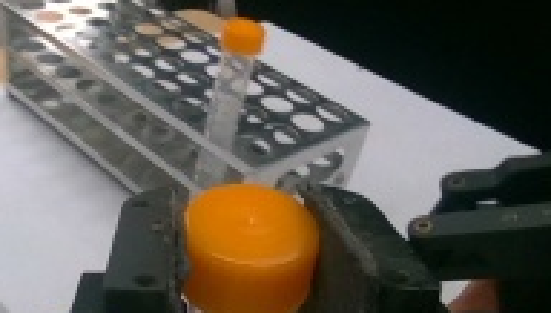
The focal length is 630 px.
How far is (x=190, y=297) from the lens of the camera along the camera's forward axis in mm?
97

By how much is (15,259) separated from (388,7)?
1088mm

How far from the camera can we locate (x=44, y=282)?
12.04 inches

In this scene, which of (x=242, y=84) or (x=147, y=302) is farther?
(x=242, y=84)

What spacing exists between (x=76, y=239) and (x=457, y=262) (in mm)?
223

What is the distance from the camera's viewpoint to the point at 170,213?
0.322 feet

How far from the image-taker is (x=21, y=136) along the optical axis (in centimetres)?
41.5

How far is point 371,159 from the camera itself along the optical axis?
494mm

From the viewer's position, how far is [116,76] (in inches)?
14.32

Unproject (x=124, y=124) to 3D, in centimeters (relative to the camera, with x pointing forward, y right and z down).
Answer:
(37.2, -9.2, -1.9)

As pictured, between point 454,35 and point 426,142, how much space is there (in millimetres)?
717

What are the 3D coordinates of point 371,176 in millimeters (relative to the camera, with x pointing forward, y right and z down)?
(471, 67, 16)

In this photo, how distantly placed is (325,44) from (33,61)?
1.075 meters

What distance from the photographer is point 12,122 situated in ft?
1.407

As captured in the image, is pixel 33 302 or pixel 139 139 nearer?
pixel 33 302

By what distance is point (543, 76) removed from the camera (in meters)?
1.106

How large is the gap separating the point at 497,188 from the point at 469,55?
1036 mm

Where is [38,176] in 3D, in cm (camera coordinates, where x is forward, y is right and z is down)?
(38.2, -15.1, 1.2)

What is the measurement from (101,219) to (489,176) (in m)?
0.231

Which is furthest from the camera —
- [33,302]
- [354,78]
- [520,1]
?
[520,1]

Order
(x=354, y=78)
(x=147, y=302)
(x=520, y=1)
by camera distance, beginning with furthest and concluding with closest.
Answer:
(x=520, y=1) > (x=354, y=78) > (x=147, y=302)

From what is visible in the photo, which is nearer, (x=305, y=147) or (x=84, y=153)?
(x=305, y=147)

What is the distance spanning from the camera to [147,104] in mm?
347
